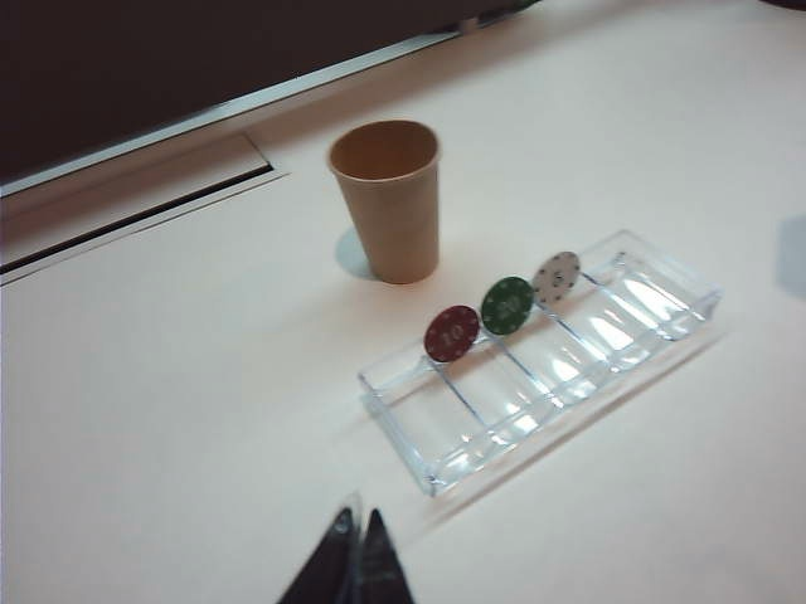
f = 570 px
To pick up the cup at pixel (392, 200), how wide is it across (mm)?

59 millimetres

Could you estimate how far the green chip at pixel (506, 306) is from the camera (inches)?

13.6 inches

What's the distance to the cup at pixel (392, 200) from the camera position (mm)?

344 millimetres

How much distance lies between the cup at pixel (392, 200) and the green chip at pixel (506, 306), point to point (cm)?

9.4 centimetres

